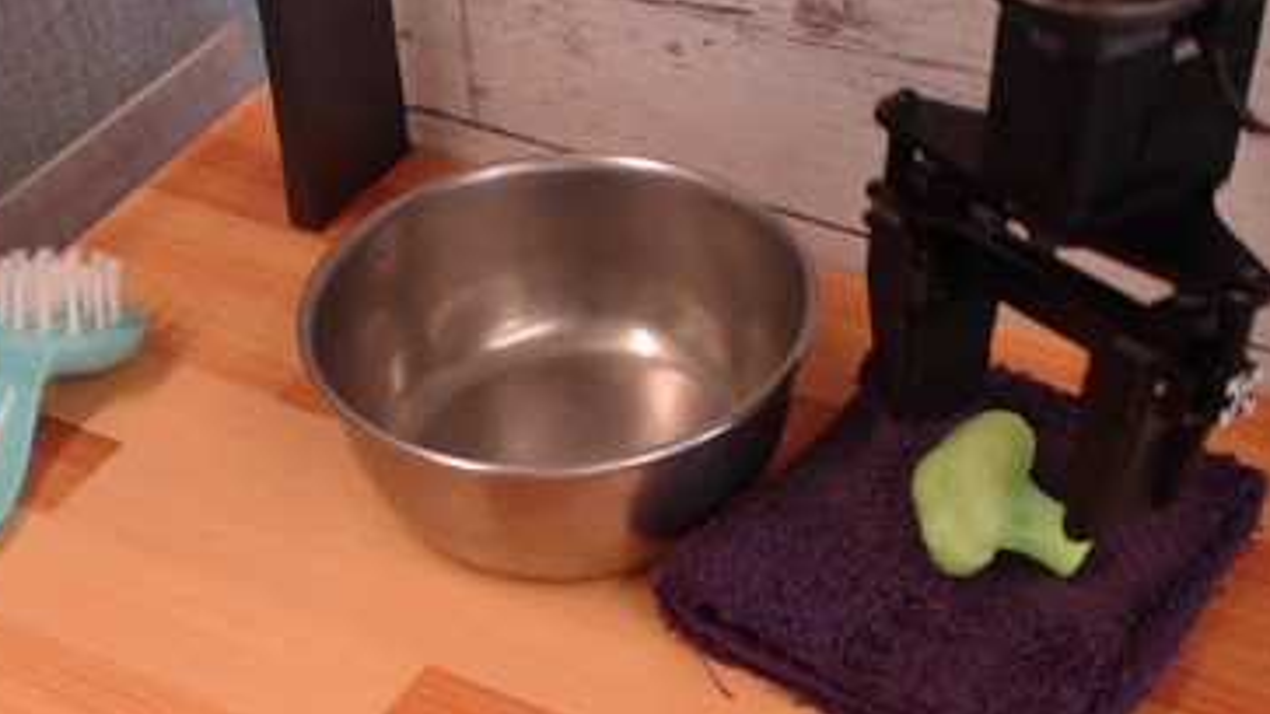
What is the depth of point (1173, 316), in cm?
39.7
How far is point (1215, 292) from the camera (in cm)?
38.6
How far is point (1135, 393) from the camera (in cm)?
40.0
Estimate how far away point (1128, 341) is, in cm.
39.8
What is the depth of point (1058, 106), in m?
0.395
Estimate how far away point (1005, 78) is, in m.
0.403
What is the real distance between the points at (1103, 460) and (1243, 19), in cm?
8.7
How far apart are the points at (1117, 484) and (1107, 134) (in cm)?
6.7
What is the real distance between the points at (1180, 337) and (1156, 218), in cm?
2.5
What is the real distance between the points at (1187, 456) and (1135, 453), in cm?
2.4
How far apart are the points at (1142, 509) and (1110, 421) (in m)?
0.034
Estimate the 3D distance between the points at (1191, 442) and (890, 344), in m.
0.069
